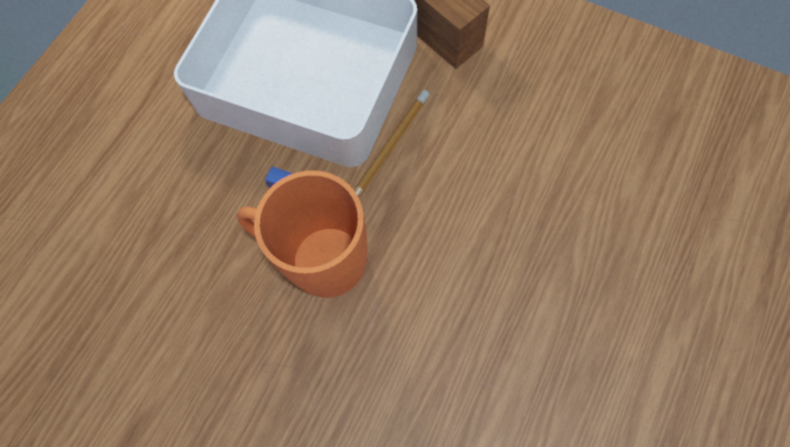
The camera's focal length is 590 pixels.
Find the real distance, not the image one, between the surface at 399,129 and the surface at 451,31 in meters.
Approximately 0.110 m.
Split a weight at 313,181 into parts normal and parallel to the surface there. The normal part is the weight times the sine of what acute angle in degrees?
Approximately 0 deg.
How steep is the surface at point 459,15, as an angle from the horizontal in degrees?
Approximately 0 deg.
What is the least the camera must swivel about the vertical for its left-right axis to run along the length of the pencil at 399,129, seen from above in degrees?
Approximately 58 deg.
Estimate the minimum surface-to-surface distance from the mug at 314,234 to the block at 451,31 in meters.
Approximately 0.207 m.
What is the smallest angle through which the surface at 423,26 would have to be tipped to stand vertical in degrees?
Approximately 0 deg.
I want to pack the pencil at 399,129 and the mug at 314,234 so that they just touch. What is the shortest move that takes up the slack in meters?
Approximately 0.027 m.
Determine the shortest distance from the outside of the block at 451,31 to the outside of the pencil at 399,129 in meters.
Approximately 0.044 m.
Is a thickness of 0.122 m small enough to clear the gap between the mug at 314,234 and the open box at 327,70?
No.
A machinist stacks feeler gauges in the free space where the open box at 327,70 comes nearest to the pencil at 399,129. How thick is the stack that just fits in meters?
Approximately 0.009 m.
